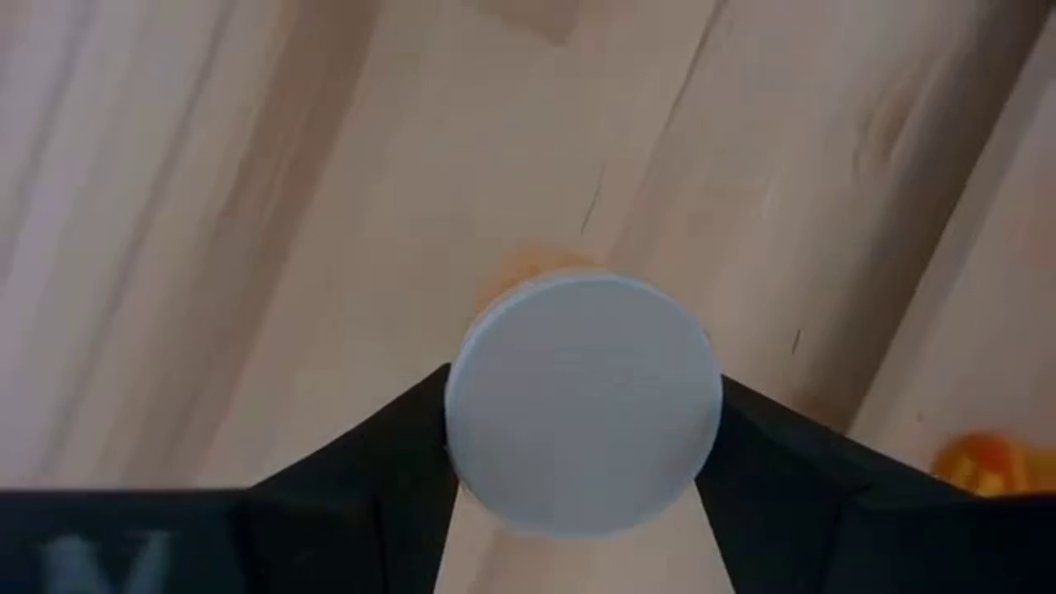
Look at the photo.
Before I pick it up, is the white cap seen at (x=584, y=381) wider than 7 cm? (Y/N)
N

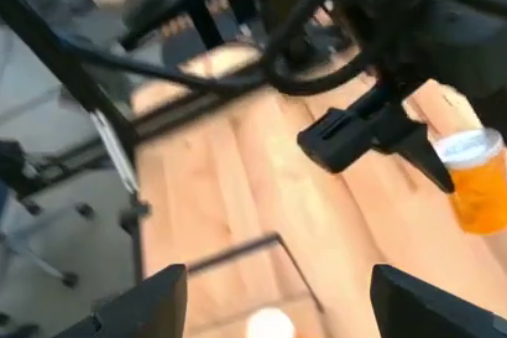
Before I pick it up, is the small orange white-capped medicine bottle seen at (x=469, y=150) wider than 5 cm? (Y/N)
N

